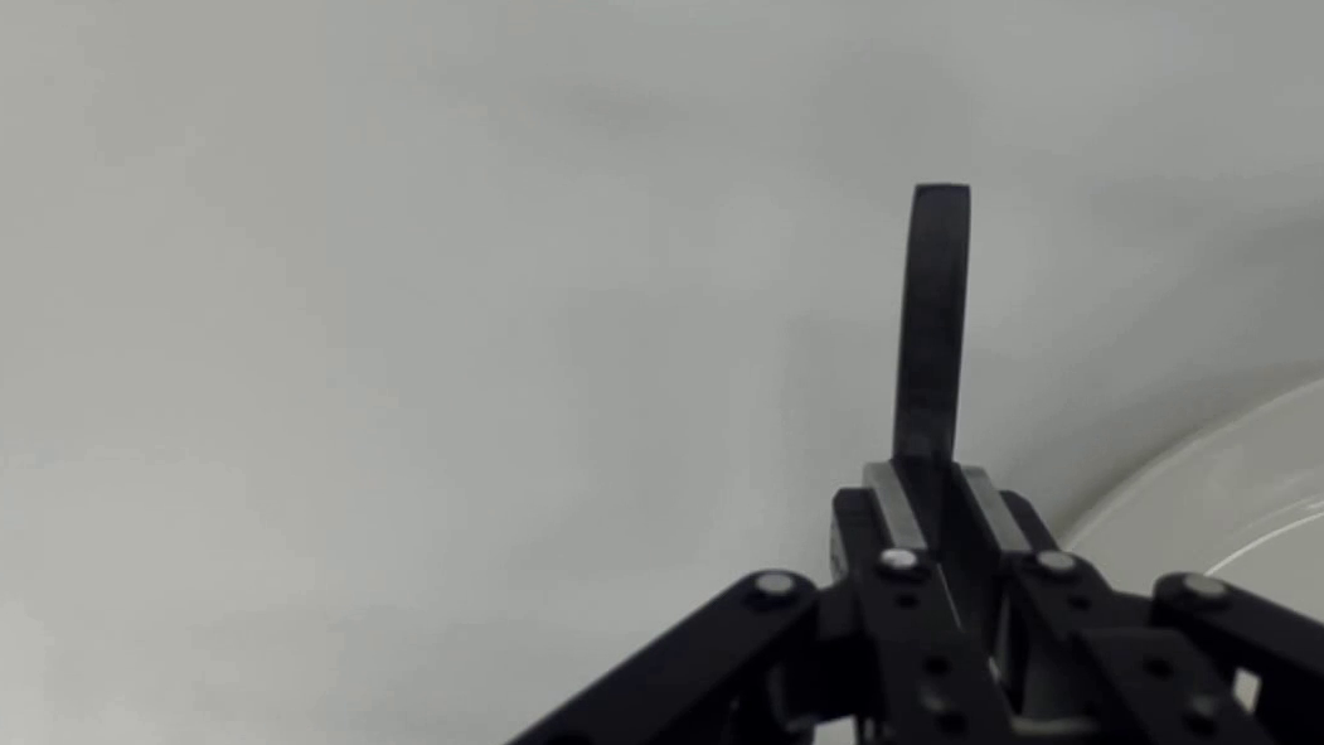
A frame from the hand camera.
Q: So which is further, the knife or the plate?
A: The plate, I'd say.
Q: How long does the knife measure from end to end, in inches? Roughly is fine.
A: 2 inches end to end.
Q: Judging from the image, how far is the knife @ (935, 318) from the plate @ (1275, 533), in inches? Roughly is fine.
A: 5 inches
